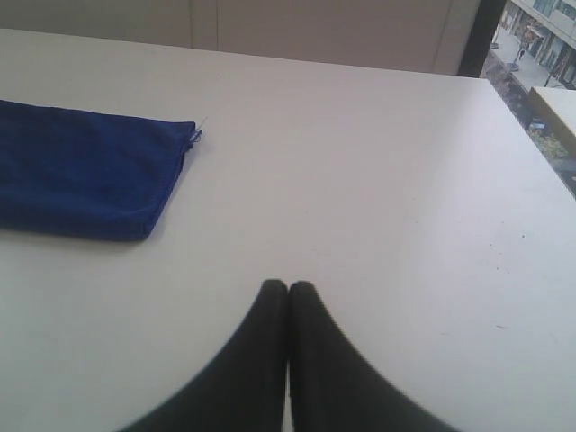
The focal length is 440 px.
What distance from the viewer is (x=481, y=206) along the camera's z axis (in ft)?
1.370

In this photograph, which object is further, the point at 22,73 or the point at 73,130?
the point at 22,73

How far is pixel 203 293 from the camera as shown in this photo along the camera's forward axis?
311mm

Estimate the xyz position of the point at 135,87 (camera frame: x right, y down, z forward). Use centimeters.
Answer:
(-19.3, -14.0, 56.8)

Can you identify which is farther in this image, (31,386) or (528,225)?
(528,225)

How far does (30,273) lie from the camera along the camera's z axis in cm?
31.6

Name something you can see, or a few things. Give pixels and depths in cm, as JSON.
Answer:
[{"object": "blue towel", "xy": [85, 172], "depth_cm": 40.3}]

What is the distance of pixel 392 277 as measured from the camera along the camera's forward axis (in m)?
0.337

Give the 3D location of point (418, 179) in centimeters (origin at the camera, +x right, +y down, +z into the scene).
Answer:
(13.2, -1.8, 44.6)

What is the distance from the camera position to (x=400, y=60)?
3.122 ft

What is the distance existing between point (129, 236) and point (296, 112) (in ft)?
0.898

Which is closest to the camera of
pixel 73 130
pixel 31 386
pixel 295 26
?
pixel 31 386

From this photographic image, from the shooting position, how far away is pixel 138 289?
1.020 ft

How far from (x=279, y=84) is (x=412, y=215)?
0.979ft

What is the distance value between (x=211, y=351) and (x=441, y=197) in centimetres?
26.2

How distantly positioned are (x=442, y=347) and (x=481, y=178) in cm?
22.5

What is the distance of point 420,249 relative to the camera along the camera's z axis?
1.192 ft

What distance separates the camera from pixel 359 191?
42.4cm
